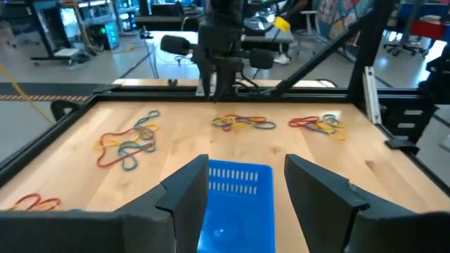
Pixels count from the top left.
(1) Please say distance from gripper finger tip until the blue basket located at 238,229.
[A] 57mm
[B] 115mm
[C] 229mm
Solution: C
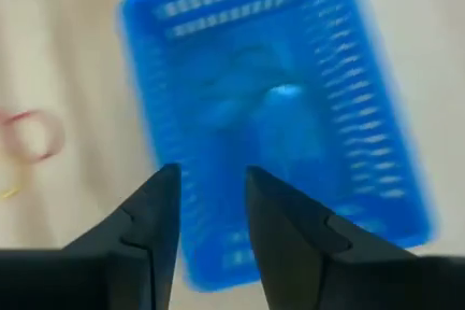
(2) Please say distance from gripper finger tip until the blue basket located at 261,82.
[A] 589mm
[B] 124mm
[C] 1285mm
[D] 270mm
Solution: B
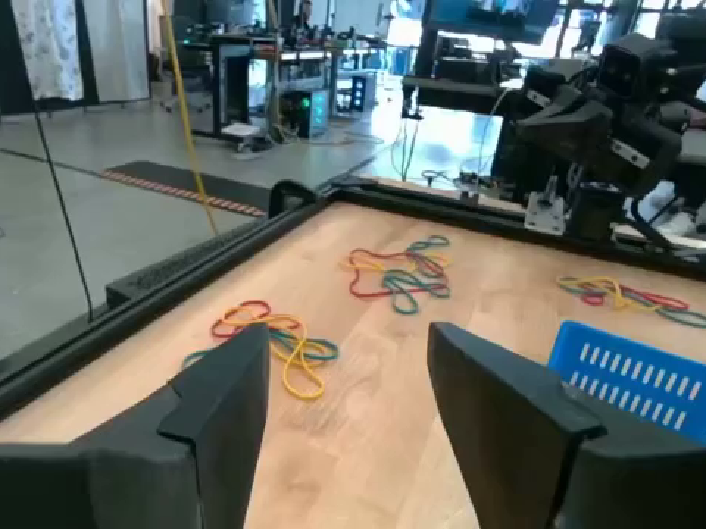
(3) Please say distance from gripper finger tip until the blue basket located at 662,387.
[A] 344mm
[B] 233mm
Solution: A
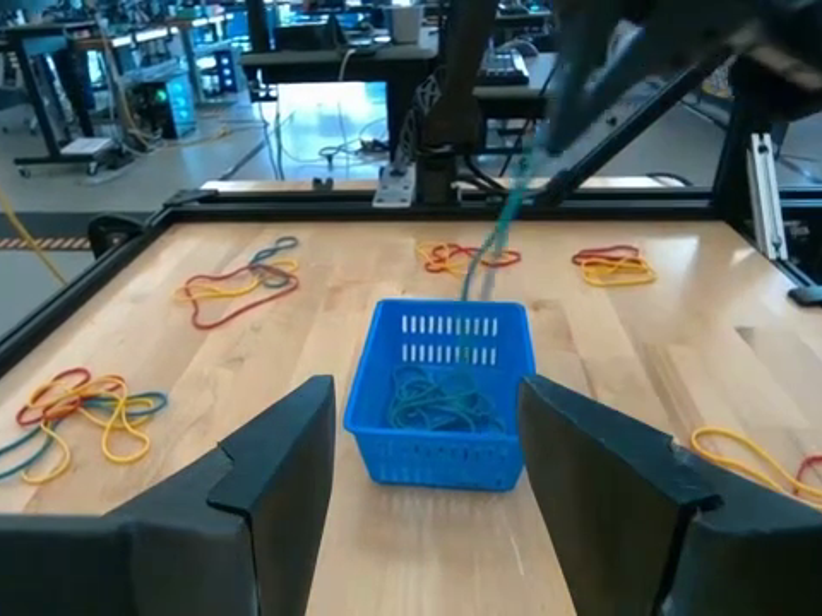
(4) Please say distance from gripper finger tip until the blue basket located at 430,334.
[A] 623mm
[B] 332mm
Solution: B
